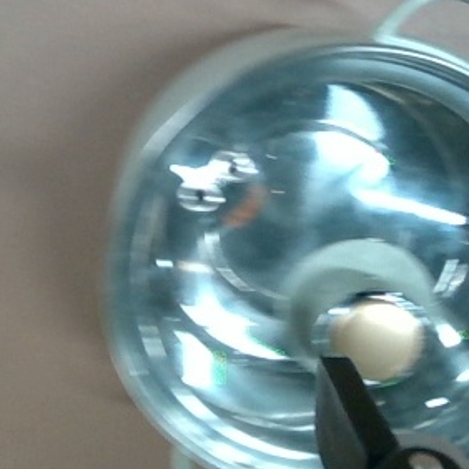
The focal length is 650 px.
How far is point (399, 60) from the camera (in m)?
0.308
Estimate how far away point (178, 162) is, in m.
0.321
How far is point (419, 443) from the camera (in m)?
0.112
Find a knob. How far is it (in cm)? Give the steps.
Position in the image: (376, 340)
Edges: (345, 311), (411, 365)
Span in the image = √((411 − 345)² + (365 − 311)²) = 85 px
Physical span ≈ 3.5 cm
Depth = focal length × physical span ÷ span in the image = 650 × 3.5 ÷ 85 = 26.8 cm
